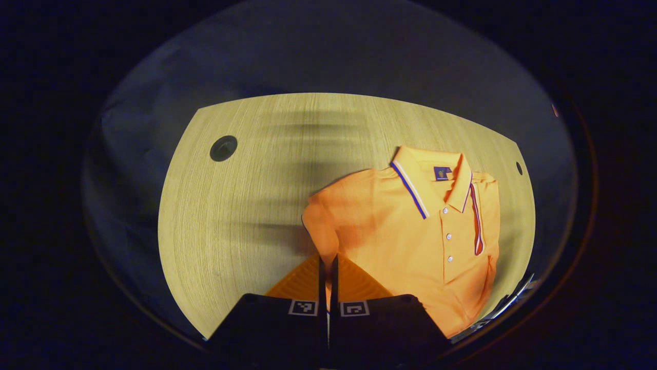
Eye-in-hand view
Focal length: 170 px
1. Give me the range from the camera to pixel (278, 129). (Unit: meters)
0.260 m
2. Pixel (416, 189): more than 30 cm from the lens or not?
nope
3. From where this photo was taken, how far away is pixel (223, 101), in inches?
10.5 in
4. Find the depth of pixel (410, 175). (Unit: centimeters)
22.3 cm
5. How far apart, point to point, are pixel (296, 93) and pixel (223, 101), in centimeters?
17.8 cm
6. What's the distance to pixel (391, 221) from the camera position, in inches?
8.1 in
